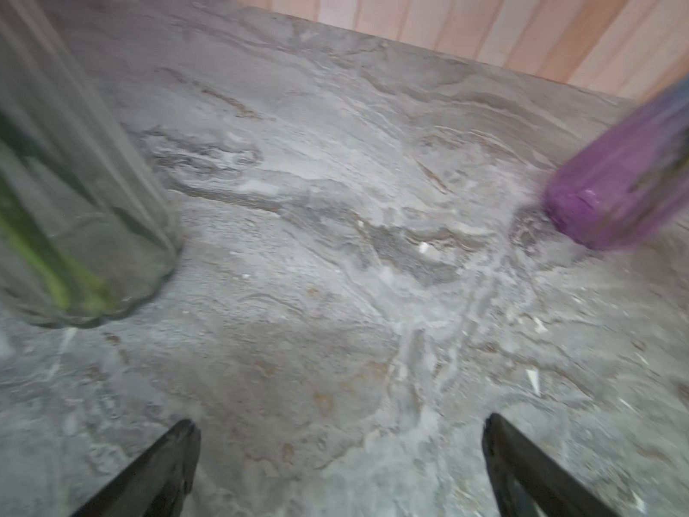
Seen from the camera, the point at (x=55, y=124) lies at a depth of 0.111 meters.
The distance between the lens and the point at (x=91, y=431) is 0.153 meters.
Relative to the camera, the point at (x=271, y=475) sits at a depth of 0.162 meters.
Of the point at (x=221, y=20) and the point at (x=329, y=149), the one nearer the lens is the point at (x=329, y=149).
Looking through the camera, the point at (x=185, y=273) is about 0.208 meters away.
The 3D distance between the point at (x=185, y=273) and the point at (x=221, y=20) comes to 0.357 meters.
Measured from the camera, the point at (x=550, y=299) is 0.276 meters away.
